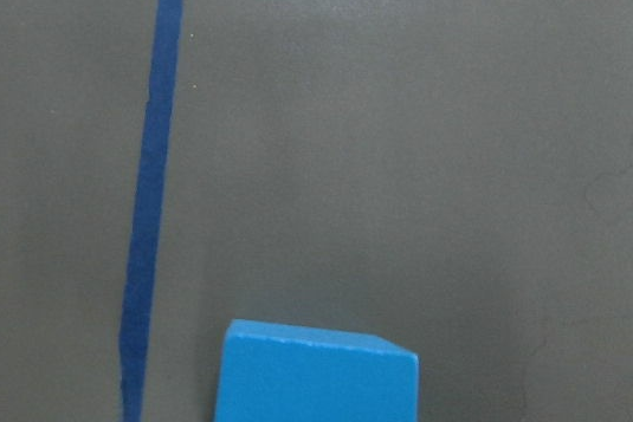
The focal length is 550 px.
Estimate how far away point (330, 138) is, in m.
0.203
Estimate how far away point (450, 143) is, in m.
0.203
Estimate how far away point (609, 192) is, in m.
0.198
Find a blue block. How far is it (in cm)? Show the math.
Pixel: (284, 374)
Opposite edges: (221, 371), (417, 371)
Size in pixels = 417 - 221 = 196 px
Actual size ≈ 5.0 cm
Distance from the camera = focal length · actual size / size in pixels = 550 · 5.0 / 196 = 14.0 cm
